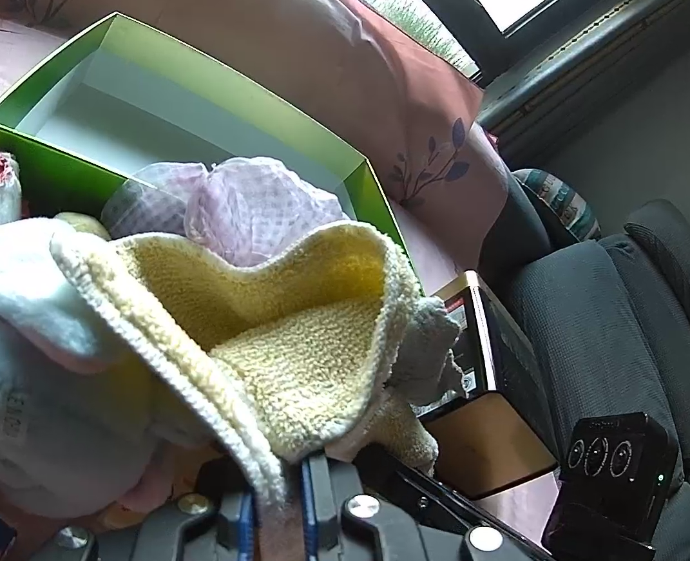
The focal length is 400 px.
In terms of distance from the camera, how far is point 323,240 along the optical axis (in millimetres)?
118

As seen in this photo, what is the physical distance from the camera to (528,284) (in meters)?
0.898

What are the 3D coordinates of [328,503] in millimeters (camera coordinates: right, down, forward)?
(-2, 48, 76)

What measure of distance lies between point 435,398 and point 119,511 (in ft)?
0.637

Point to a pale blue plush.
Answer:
(25, 359)

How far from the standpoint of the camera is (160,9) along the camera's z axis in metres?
0.340

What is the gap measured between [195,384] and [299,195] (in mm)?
77

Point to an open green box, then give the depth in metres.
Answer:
(180, 102), 0.286 metres

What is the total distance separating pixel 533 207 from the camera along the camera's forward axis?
0.988 meters

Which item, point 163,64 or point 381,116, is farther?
point 381,116

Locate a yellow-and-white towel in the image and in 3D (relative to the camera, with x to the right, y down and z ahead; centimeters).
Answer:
[283,326], at (-1.9, 1.4, 11.8)

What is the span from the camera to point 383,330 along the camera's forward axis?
11.1 cm

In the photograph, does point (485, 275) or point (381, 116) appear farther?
point (485, 275)

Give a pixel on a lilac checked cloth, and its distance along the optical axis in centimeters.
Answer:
(258, 205), 12.4 centimeters

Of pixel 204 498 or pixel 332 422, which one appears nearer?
pixel 204 498

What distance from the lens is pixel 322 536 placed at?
67 mm

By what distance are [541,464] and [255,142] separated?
1.192 feet

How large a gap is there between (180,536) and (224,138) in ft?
1.064

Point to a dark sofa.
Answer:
(670,359)

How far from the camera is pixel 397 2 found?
1078mm

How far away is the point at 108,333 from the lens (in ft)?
0.227

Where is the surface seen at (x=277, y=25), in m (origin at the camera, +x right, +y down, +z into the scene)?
(-0.070, -0.326, 0.420)
